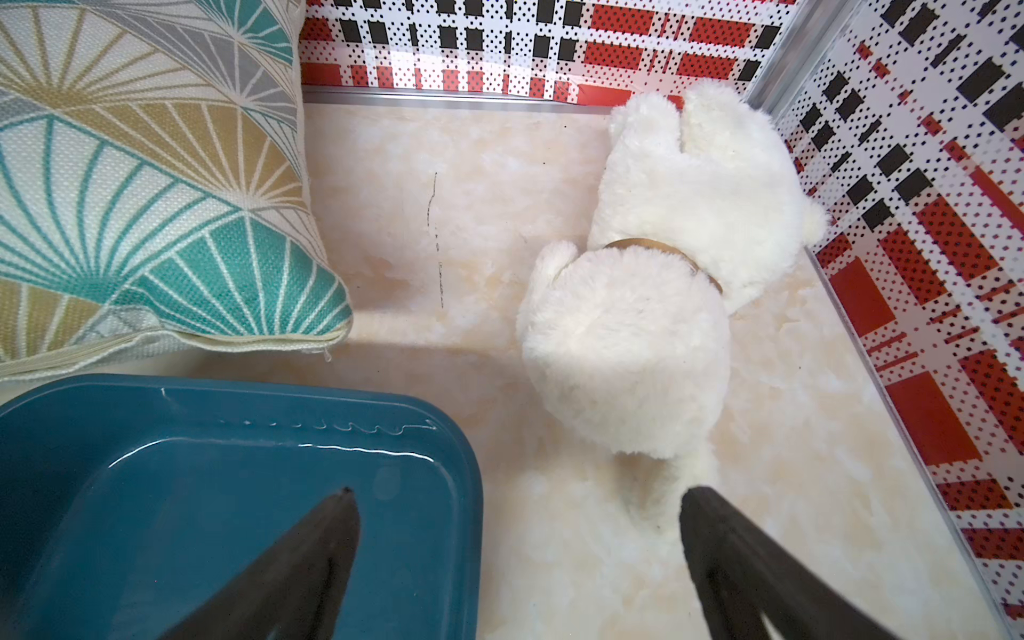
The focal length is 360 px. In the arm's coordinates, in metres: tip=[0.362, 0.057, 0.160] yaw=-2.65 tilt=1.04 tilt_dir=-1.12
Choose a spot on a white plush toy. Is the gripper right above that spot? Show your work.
White plush toy: pixel (637, 332)
Where the gripper would land: (501, 543)
Gap right in the picture ≈ 0.062 m
Gap up in the picture ≈ 0.080 m
Picture right, in the arm's axes = (cos(yaw), sin(yaw)) = (cos(-2.65), sin(-2.65)) = (-0.882, -0.472)
Picture up, in the arm's axes = (-sin(yaw), cos(yaw)) = (0.472, -0.882)
Move = gap right * picture right + gap up * picture up = 0.062 * (-0.882, -0.472) + 0.080 * (0.472, -0.882) = (-0.017, -0.100) m
Goal = tip + move = (0.362, 0.057) + (-0.017, -0.100) = (0.345, -0.043) m
Distance to move = sqrt((-0.017)^2 + (-0.100)^2) = 0.101 m
Lined up (within 0.02 m)? 0.101 >= 0.02, so no
